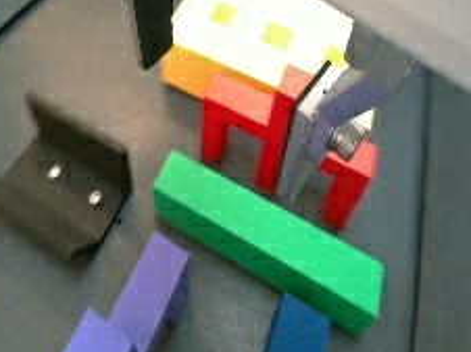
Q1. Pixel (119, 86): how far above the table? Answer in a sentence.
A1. Pixel (119, 86) is 0.0 centimeters above the table.

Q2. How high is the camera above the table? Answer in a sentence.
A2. The lens's height over the table is 27.8 centimeters.

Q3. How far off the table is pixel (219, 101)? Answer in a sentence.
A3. Relative to the table, the height of pixel (219, 101) is 6.6 centimeters.

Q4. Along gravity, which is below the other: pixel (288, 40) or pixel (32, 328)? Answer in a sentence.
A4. The one that's lower is pixel (32, 328).

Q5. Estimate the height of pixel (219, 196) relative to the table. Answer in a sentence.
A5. Measured up from the table, pixel (219, 196) is at 3.6 centimeters.

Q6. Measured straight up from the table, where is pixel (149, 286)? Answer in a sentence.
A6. Measured up from the table, pixel (149, 286) is at 6.7 centimeters.

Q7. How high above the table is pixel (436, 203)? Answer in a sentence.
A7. Relative to the table, the height of pixel (436, 203) is 1.8 centimeters.

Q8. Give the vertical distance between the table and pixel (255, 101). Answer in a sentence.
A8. Pixel (255, 101) is 6.6 centimeters above the table.

